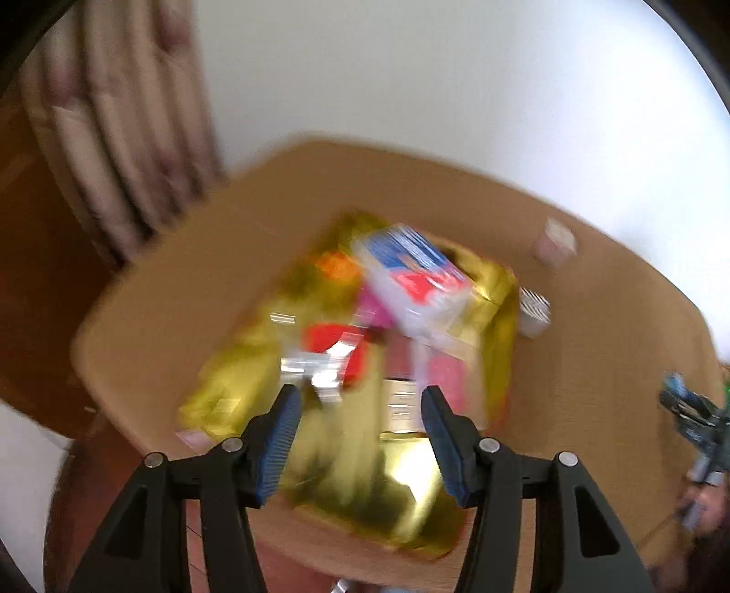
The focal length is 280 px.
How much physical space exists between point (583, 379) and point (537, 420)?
9.2cm

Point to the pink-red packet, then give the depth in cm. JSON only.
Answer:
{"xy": [434, 370], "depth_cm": 20.9}

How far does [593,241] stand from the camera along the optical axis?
0.387 metres

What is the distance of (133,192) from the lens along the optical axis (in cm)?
47.5

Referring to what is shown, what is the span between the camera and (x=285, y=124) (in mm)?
530

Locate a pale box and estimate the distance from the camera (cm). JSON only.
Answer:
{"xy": [555, 240], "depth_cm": 32.3}

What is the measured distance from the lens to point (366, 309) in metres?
0.241

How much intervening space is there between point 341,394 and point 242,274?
6.74 inches

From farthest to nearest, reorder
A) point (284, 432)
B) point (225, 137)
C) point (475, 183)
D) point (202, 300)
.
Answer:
point (225, 137), point (475, 183), point (202, 300), point (284, 432)

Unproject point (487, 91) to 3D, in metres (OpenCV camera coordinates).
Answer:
(0.219, -0.382, 0.333)

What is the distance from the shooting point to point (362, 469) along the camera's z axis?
18.1cm

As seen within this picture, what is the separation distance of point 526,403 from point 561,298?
166 millimetres

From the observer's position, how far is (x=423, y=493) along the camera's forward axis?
0.171m

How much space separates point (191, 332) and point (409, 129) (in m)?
0.505

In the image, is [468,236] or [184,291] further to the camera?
[468,236]

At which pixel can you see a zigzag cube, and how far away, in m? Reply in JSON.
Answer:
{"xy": [534, 310], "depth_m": 0.237}

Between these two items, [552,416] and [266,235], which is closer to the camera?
[552,416]

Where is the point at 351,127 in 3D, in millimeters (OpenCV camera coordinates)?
(-20, -387, 492)

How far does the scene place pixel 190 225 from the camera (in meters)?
0.339

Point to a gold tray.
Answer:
(502, 319)

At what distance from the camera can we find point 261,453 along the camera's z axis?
7.2 centimetres
